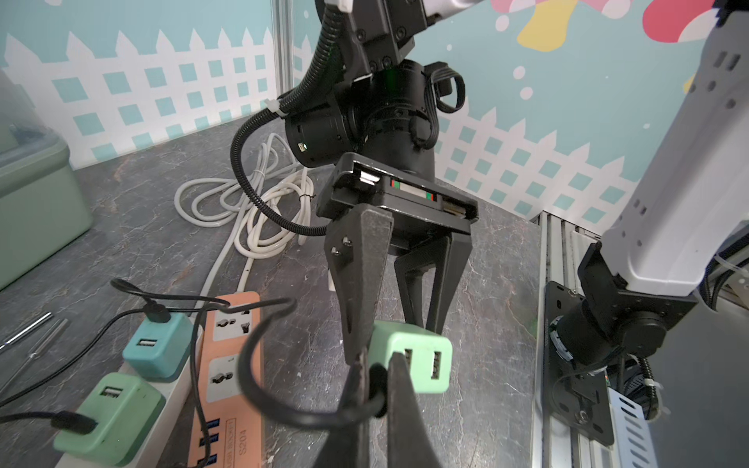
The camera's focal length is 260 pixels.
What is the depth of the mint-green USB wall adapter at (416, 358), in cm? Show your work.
Real size ≈ 4.3 cm
Opposite edges: (368, 349), (450, 366)
Size in the image = √((450 − 368)² + (366 − 349)²) = 84 px
Depth = focal length × real size / size in the image = 260 × 4.3 / 84 = 13.3 cm
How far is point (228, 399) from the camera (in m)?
0.217
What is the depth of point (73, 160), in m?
0.432
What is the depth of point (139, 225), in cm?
35.6
